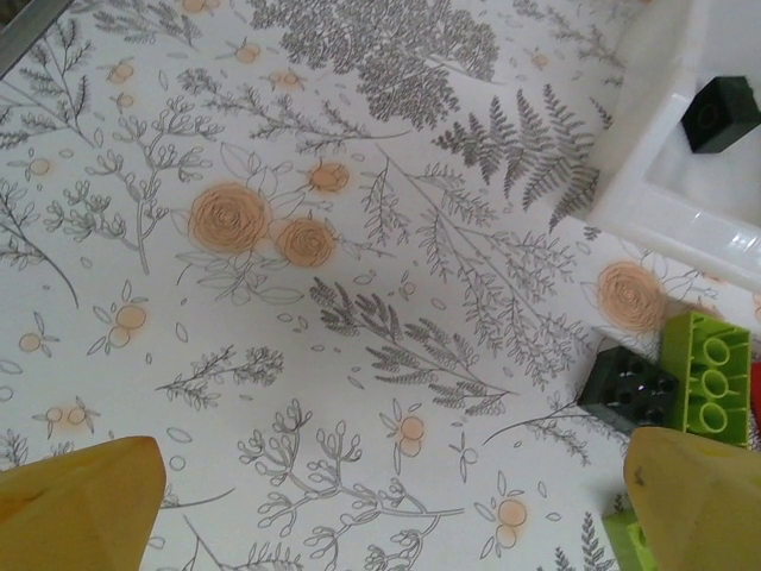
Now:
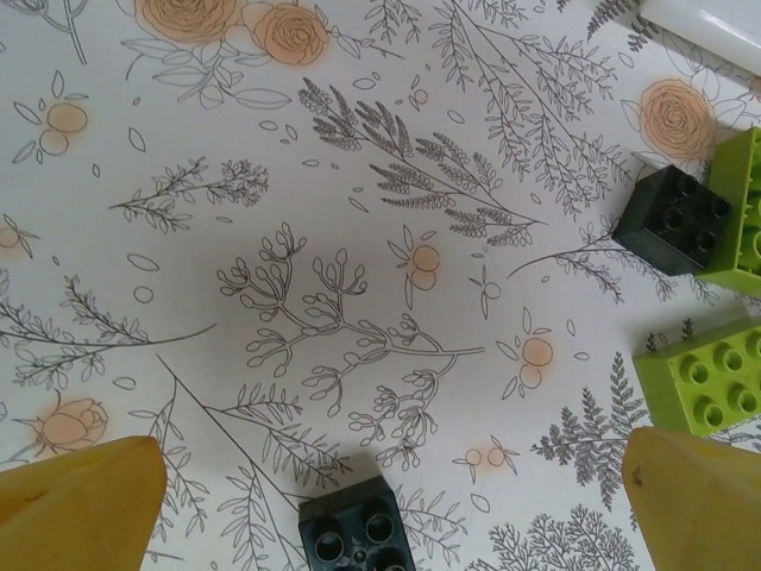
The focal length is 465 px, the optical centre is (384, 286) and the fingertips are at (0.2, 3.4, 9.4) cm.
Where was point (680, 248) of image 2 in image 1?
[634, 420]
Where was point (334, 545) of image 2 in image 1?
out of view
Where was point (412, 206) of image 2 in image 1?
[400, 382]
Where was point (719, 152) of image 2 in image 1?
[668, 328]
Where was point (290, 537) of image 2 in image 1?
out of view
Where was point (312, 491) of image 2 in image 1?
out of view
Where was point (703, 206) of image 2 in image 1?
[651, 382]
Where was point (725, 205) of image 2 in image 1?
[670, 382]
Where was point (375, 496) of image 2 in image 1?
out of view
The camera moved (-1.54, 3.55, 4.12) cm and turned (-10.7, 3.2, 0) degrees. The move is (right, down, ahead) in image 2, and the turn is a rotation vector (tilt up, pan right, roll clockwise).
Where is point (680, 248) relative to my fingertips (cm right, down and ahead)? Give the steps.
Match in image 1: (634, 420)
Lens distortion: small
Without the rotation = (634, 420) rotated by (10.7, -3.2, 0) degrees = (594, 327)
Parallax in x = 594 − 680 = -86 px
Pixels from centre = 594 − 384 = 210 px
Depth = (focal length × move right − pixels from centre × move ahead) / parallax = (465 × (-1.54) − 210 × 4.12) / (-86) = (-716.1 − 865.2) / (-86) = -1581.3 / (-86) = 18.4 cm
Right of the camera ≈ 11.9 cm
Down from the camera ≈ -1.5 cm
From the fingertips = (right, down, depth) − fingertips = (11.9, -1.5, 18.4) − (0.2, 3.4, 9.4) = (11.7, -4.9, 9.0) cm
Would closing now pinch that exact spot? no
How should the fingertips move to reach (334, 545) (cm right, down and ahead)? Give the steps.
Match in image 1: out of view, so can't triangulate
Estimated depth ≈ 14.2 cm
Right of the camera = (x − centre x) × depth / focal length = (334 − 384) × 14.2 / 465 = -1.5 cm
Down from the camera = (y − centre y) × depth / focal length = (545 − 286) × 14.2 / 465 = 7.9 cm
From the fingertips = (right, down, depth) − fingertips = (-1.5, 7.9, 14.2) − (0.2, 3.4, 9.4) = (-1.7, 4.5, 4.8) cm
Would closing now pinch that exact spot? no
